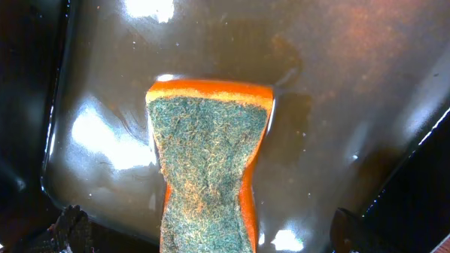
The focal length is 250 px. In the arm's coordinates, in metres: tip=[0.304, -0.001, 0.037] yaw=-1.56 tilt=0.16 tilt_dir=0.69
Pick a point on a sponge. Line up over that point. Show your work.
Sponge: at (211, 114)
Where the gripper would land: (212, 193)
Error right in the image ≈ -0.001 m
Error up in the image ≈ 0.038 m
Image right, in the arm's axes = (cos(yaw), sin(yaw)) = (cos(-1.56), sin(-1.56)) = (0.011, -1.000)
Image up, in the arm's axes = (-sin(yaw), cos(yaw)) = (1.000, 0.011)
Move = error right · image right + error up · image up = -0.001 · (0.011, -1.000) + 0.038 · (1.000, 0.011) = (0.038, 0.001) m
New position = tip + move = (0.304, -0.001) + (0.038, 0.001) = (0.342, 0.000) m
Distance to move = √(0.038² + 0.001²) = 0.038 m
Lined up before moving (within 0.02 m)? 0.038 ≥ 0.02, so no
